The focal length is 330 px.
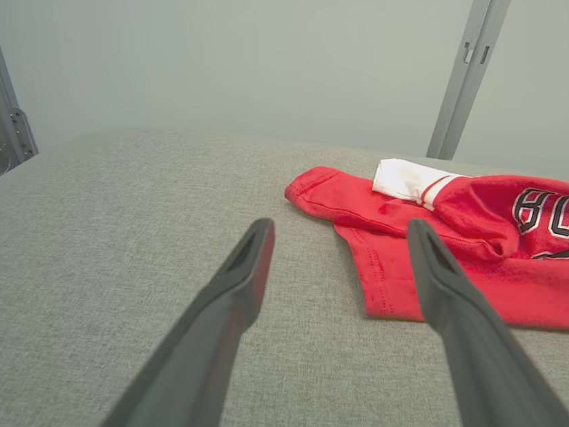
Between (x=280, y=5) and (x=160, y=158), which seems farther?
(x=280, y=5)

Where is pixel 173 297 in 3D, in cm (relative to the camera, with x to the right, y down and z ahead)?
(-7.0, 5.4, 22.6)

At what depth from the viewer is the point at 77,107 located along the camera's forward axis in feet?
2.486

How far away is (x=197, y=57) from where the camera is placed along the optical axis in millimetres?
664

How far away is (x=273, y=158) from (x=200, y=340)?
33.3 cm

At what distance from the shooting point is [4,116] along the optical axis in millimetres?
764

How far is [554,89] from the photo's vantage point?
1.871ft

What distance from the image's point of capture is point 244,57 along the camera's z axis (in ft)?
2.135

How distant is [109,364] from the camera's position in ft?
0.628

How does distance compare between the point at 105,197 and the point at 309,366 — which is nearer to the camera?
the point at 309,366

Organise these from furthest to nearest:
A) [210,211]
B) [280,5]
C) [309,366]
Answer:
1. [280,5]
2. [210,211]
3. [309,366]

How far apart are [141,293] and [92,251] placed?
0.196 feet

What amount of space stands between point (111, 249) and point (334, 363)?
0.179 m

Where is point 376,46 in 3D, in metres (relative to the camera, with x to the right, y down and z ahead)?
(0.171, -0.310, 0.598)

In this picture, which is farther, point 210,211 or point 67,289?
point 210,211

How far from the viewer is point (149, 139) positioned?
424 millimetres

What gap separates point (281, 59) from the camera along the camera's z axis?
0.640m

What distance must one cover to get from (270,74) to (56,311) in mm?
565

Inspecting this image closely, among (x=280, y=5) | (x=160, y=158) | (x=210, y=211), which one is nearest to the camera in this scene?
(x=210, y=211)

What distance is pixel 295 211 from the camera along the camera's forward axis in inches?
12.09

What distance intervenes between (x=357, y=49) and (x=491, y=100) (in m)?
0.281

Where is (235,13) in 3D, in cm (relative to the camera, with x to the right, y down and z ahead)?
(-8.7, -36.0, 60.9)
